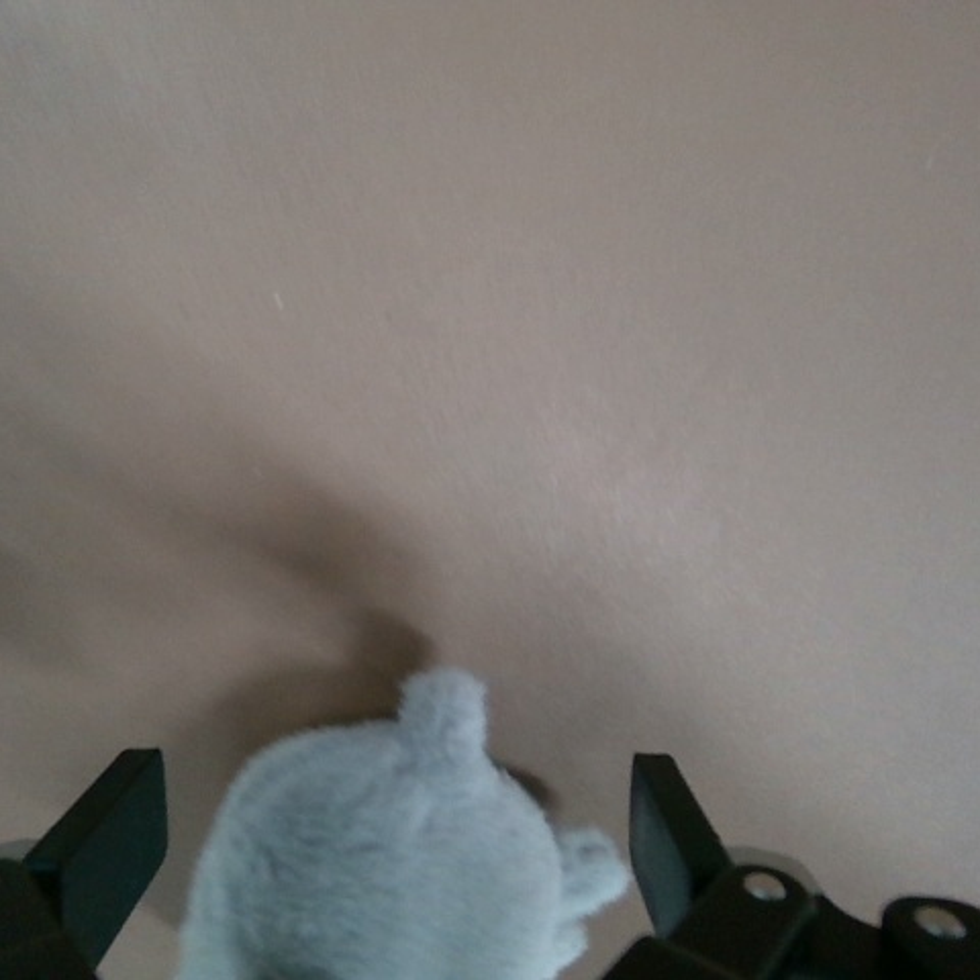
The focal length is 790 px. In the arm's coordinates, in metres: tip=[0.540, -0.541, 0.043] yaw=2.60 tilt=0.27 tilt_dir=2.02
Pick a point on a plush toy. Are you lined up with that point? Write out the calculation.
Plush toy: at (401, 858)
Where the gripper would land: (392, 780)
Gap right in the picture ≈ -0.001 m
Gap up in the picture ≈ -0.012 m
Picture right, in the arm's axes = (cos(yaw), sin(yaw)) = (cos(2.60), sin(2.60)) = (-0.857, 0.516)
Picture up, in the arm's axes = (-sin(yaw), cos(yaw)) = (-0.516, -0.857)
Move = gap right × picture right + gap up × picture up = -0.001 × (-0.857, 0.516) + (-0.012) × (-0.516, -0.857) = (0.007, 0.010) m
Target = tip + move = (0.540, -0.541) + (0.007, 0.010) = (0.547, -0.531) m
Length of the move = √(0.007² + 0.010²) = 0.012 m
Lined up (within 0.02 m)? 0.012 < 0.02, so yes
